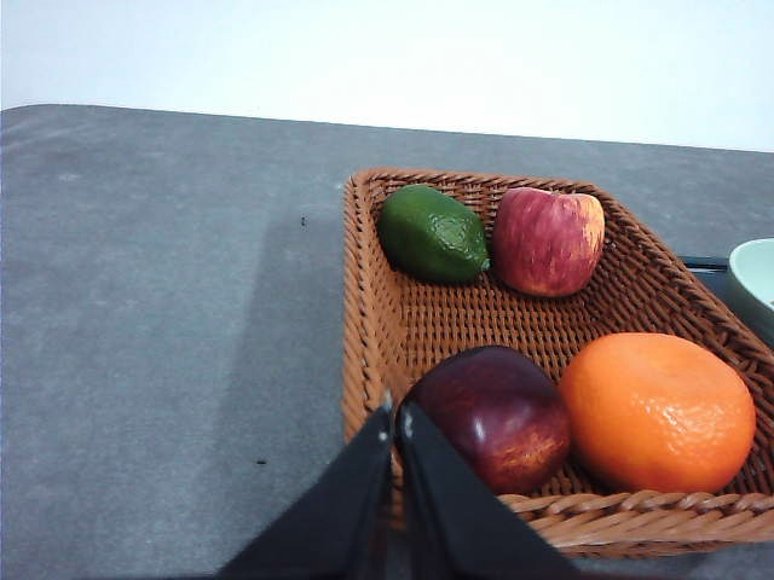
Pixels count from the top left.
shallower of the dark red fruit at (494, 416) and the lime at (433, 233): the dark red fruit
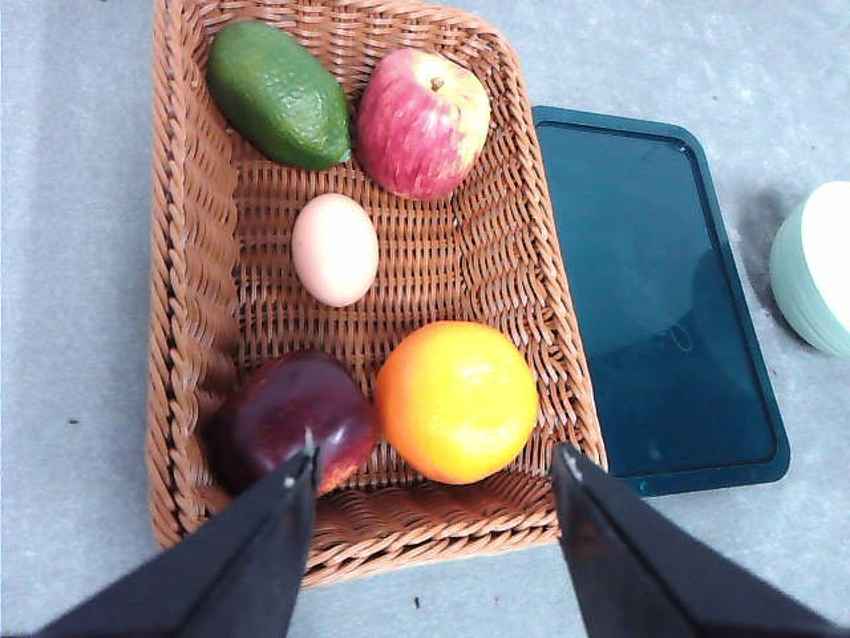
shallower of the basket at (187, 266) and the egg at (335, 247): the basket
